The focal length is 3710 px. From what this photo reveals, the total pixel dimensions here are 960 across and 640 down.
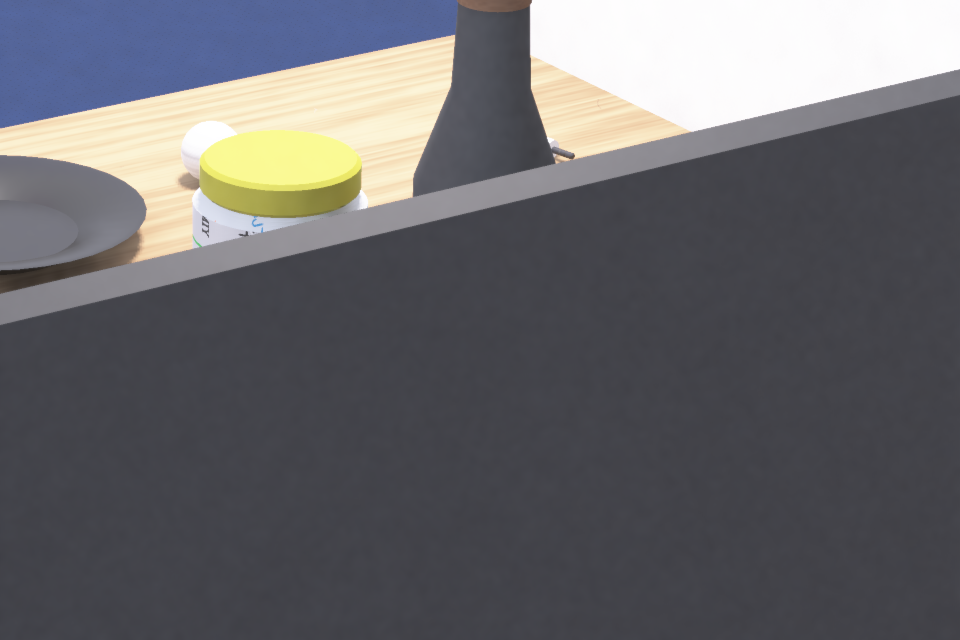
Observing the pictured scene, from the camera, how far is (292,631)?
1183 mm

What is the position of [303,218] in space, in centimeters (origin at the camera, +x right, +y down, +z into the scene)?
(-7.4, -4.3, 155.3)

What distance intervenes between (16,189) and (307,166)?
0.970 ft

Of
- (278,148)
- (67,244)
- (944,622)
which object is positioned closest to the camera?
(944,622)

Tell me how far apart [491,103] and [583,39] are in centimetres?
55.2

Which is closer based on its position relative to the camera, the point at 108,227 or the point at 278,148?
the point at 278,148

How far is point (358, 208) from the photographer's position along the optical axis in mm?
1573

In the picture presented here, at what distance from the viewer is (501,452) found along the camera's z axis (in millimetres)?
1211

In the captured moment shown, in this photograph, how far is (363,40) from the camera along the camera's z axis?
4.133 m

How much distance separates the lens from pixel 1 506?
1.097 m

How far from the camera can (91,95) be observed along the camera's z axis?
12.928 ft

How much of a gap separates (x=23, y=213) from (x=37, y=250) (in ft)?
0.157

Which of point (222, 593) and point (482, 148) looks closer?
point (222, 593)

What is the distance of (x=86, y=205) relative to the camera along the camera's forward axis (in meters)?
1.798

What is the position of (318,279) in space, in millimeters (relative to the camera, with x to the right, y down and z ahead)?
(-50, -12, 1140)

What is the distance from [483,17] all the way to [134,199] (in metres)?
0.386

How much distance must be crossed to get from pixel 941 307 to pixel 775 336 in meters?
0.078

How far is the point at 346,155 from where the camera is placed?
5.183 ft

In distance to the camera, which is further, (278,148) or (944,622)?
(278,148)

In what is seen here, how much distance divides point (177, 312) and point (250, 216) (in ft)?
1.456

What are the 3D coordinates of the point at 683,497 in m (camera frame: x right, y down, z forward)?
(0.070, 0.061, 1.270)

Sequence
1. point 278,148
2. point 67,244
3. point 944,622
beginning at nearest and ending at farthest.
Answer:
1. point 944,622
2. point 278,148
3. point 67,244

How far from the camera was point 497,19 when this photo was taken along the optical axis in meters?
1.450
